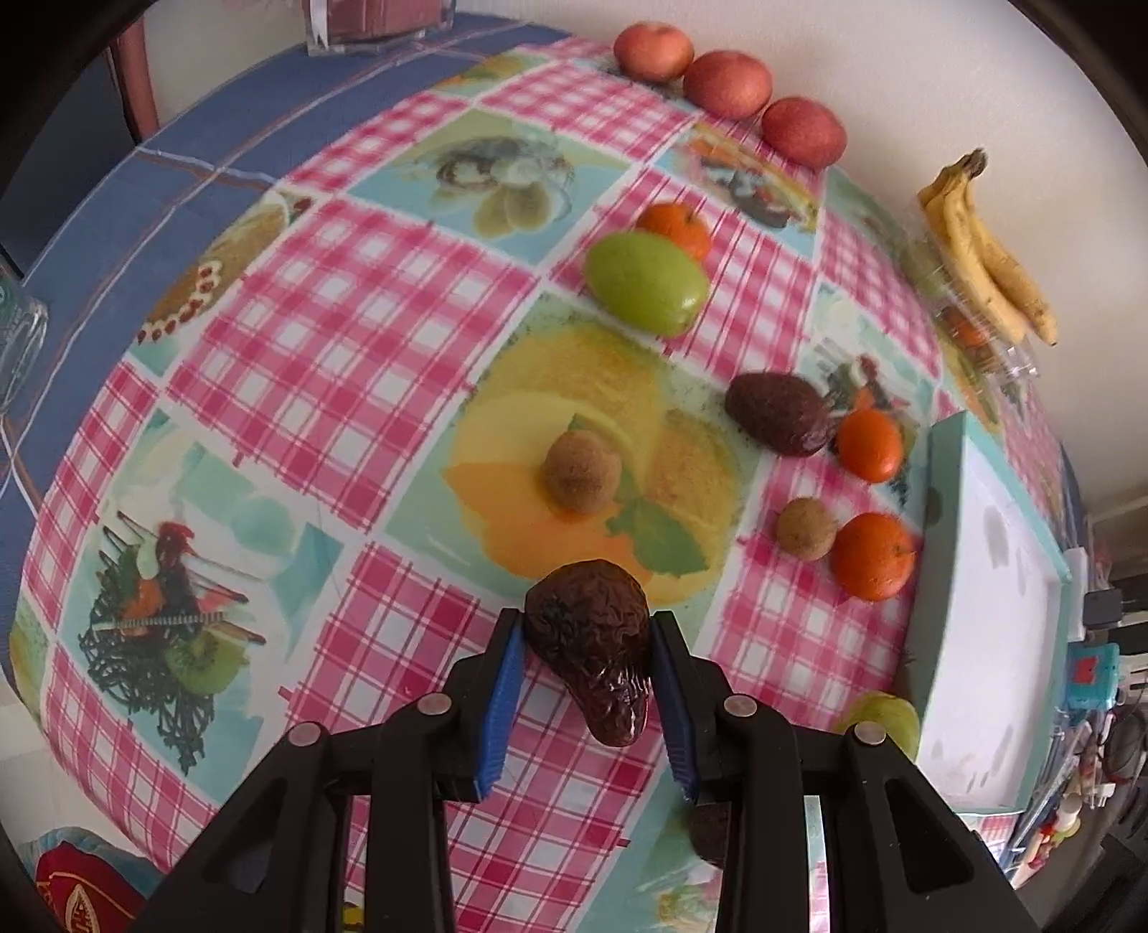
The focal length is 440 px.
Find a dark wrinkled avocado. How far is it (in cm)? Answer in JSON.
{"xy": [589, 638], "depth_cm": 10.4}
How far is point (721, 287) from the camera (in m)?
0.194
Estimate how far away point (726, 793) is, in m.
0.063
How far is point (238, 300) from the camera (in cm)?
13.2
